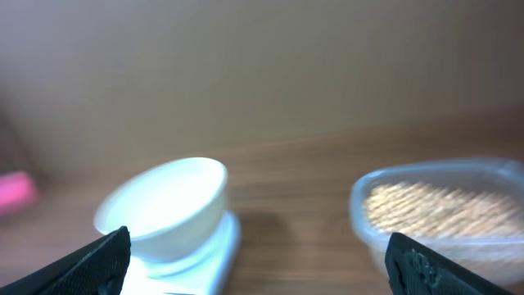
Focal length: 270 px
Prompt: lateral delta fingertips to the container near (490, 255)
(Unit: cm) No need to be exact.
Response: Right: 18 centimetres.

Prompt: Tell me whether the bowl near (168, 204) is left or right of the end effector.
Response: Left.

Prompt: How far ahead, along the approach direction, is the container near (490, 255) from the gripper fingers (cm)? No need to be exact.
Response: 8 centimetres.

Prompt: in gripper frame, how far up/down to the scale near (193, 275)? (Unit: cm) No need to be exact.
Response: Down: 19 centimetres.

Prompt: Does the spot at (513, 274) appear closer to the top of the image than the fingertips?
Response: No.

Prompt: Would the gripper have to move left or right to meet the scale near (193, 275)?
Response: Left.

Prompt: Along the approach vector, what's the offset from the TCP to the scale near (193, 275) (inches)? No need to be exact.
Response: 6 inches.

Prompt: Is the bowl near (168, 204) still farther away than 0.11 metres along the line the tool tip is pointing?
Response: Yes.

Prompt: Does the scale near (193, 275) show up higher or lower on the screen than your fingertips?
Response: Lower.

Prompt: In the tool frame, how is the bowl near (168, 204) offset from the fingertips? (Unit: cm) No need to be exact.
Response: Left: 15 centimetres; down: 19 centimetres; forward: 27 centimetres.

